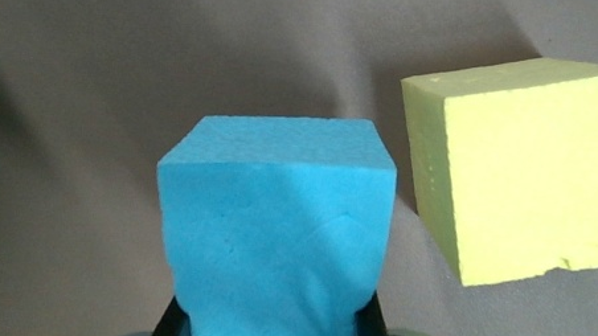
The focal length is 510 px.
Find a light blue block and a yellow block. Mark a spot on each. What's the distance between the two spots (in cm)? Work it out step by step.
Light blue block: pixel (277, 204), depth ≈ 12.4 cm
Yellow block: pixel (533, 148), depth ≈ 14.6 cm
Difference in the image plane ≈ 7.3 cm
Depth difference = 14.6 - 12.4 = 2.2 cm
Distance = √(difference in the image plane² + depth difference²) = √(7.3² + 2.2²) = 7.6 cm
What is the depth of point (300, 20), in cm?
20.1
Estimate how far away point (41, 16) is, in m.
0.20
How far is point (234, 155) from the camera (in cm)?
12.7
